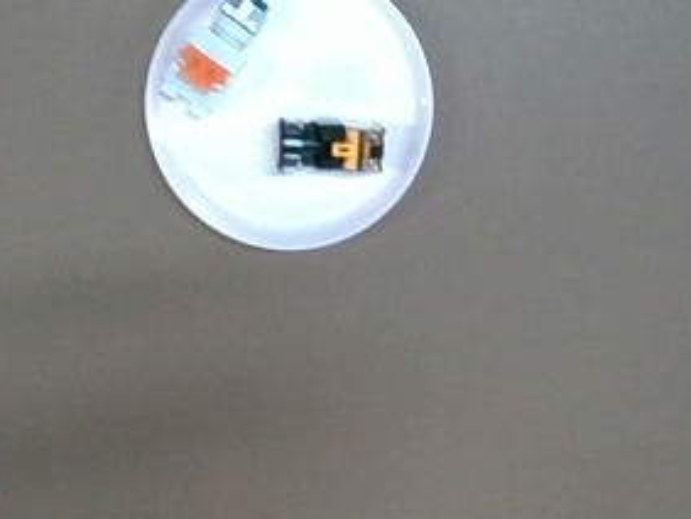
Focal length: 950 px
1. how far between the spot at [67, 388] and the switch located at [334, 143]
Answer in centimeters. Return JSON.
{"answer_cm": 25.1}
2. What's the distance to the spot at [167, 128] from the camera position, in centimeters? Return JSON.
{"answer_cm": 61.5}
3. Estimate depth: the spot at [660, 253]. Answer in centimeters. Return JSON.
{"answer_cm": 64.8}
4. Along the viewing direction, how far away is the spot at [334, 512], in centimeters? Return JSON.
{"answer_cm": 66.7}
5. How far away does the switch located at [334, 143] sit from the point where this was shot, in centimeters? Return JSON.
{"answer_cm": 60.4}
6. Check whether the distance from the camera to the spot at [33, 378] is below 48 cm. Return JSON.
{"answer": false}
